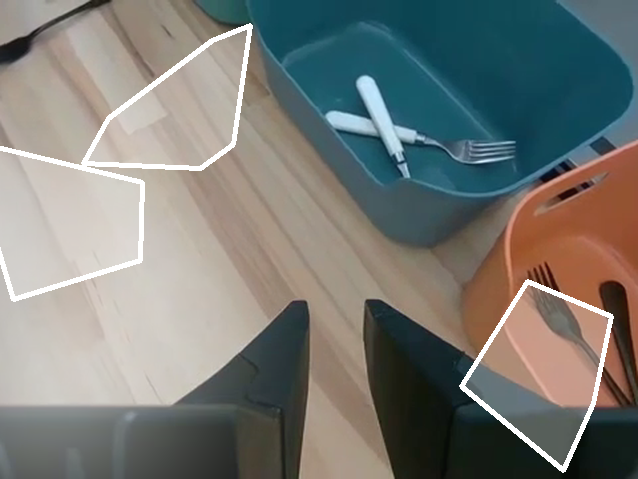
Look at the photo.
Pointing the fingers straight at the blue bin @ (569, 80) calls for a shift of 7.6 inches to the right and 2.2 inches up.
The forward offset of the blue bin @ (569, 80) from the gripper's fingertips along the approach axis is 9.9 inches.
